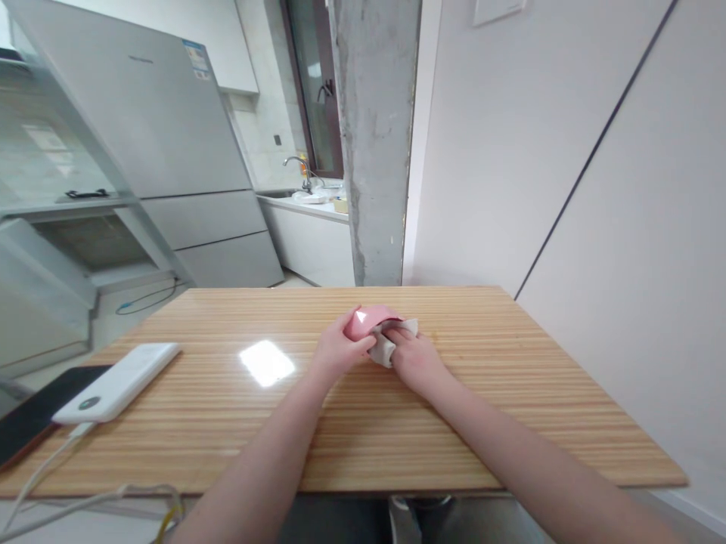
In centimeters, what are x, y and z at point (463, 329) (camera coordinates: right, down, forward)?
(21.2, 16.0, 48.1)

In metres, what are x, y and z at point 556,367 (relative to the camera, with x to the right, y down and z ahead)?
(0.330, 0.214, 0.379)

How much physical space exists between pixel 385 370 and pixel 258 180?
266.8cm

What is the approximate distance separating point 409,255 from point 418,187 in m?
0.294

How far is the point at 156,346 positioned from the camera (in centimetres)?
44.9

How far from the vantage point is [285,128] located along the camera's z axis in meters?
1.884

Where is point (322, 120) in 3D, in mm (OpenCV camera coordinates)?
(-296, -1465, 1713)

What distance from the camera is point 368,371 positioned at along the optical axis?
1.247 feet

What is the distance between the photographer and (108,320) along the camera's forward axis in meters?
1.838

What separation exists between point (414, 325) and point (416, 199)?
0.518m

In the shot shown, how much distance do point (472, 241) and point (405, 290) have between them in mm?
334

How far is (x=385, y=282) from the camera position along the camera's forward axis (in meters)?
0.934

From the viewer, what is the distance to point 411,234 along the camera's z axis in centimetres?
77.6

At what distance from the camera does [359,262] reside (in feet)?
3.258

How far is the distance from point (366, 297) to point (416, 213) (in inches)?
15.07

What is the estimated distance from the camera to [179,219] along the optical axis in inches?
52.55

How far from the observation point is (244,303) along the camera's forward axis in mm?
610
